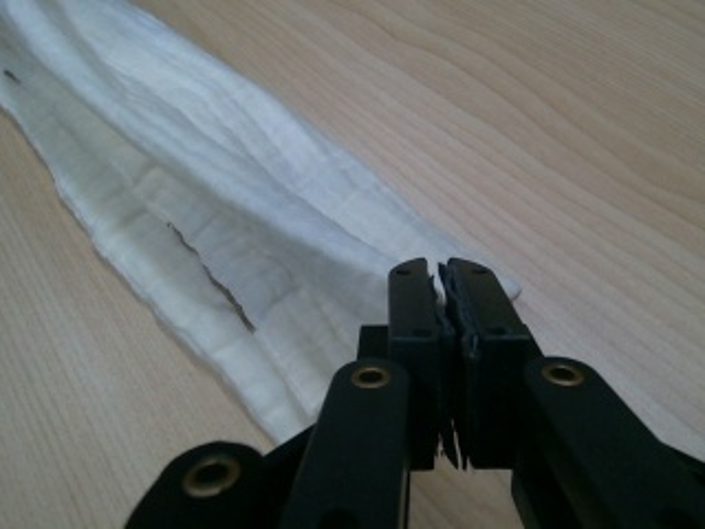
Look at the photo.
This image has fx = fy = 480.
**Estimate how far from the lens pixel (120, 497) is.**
Roughly 13.7 cm from the viewpoint.

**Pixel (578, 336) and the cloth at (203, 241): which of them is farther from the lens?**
The cloth at (203, 241) is further away.

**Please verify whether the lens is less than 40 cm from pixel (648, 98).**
Yes

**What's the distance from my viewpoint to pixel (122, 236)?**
18.2 cm.

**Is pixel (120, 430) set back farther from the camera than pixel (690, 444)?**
Yes

